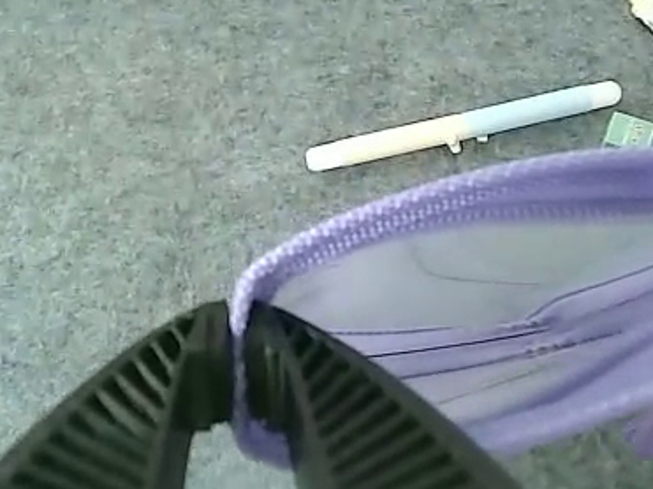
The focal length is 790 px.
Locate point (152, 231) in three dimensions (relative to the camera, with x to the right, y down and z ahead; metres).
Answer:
(-0.072, -0.005, 0.329)

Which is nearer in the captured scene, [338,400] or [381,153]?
[338,400]

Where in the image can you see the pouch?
(579, 284)

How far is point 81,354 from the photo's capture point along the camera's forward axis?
31.6 centimetres

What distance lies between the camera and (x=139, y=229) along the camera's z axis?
0.329m

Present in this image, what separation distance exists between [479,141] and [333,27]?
0.084m

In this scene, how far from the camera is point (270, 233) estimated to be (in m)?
0.325

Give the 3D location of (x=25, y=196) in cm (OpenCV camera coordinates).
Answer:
(-12.9, -2.1, 33.7)

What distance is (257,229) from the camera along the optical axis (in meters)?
0.326

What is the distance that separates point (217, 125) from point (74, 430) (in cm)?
25.2

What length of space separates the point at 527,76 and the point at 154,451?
0.279 meters

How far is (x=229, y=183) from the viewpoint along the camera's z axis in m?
0.333

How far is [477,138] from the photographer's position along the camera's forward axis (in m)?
0.329

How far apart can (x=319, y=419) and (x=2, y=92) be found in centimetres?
30.3

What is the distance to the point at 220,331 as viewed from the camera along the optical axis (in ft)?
0.416

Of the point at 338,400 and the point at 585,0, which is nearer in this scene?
the point at 338,400

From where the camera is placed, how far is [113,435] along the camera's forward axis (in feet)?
0.330
